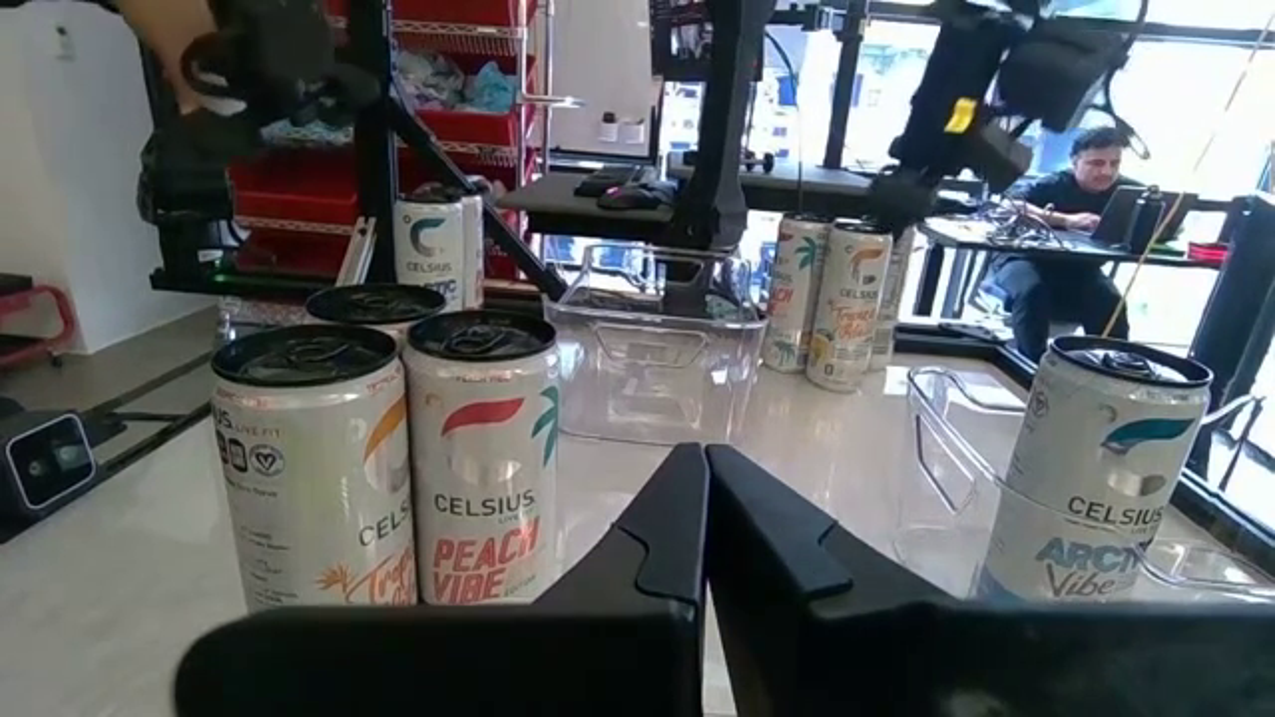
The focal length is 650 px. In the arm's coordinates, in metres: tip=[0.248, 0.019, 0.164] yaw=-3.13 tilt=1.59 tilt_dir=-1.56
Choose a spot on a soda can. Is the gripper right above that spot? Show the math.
Soda can: at (1118, 405)
Where the gripper would land: below the image
Error right in the image ≈ 0.169 m
Error up in the image ≈ 0.127 m
Image right, in the arm's axes = (cos(yaw), sin(yaw)) = (cos(-3.13), sin(-3.13)) = (-1.000, -0.012)
Image up, in the arm's axes = (-sin(yaw), cos(yaw)) = (0.012, -1.000)
Move = error right × image right + error up × image up = 0.169 × (-1.000, -0.012) + 0.127 × (0.012, -1.000) = (-0.167, -0.129) m
Target = tip + move = (0.248, 0.019) + (-0.167, -0.129) = (0.081, -0.110) m
Length of the move = √((-0.167)² + (-0.129)²) = 0.211 m
Lined up (within 0.02 m)? 0.211 ≥ 0.02, so no
